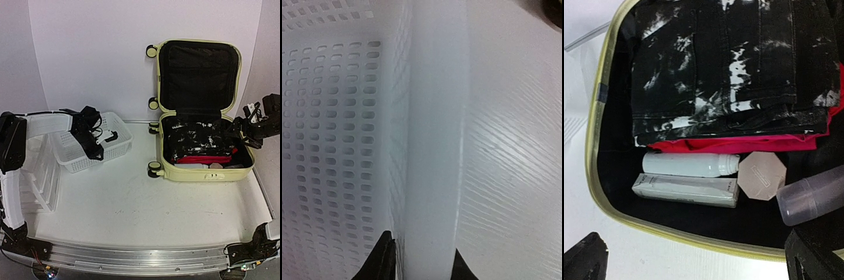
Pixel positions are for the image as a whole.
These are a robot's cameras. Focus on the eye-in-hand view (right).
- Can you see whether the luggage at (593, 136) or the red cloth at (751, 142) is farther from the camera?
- The luggage.
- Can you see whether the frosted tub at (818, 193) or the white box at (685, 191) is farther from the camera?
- The white box.
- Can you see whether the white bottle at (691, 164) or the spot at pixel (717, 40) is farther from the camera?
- The white bottle at (691, 164).
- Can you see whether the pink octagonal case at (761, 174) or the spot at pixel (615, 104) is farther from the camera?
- The spot at pixel (615, 104).
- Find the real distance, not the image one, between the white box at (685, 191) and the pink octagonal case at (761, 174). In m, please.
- 0.107 m.
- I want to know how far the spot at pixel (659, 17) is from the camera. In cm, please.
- 31.3 cm.
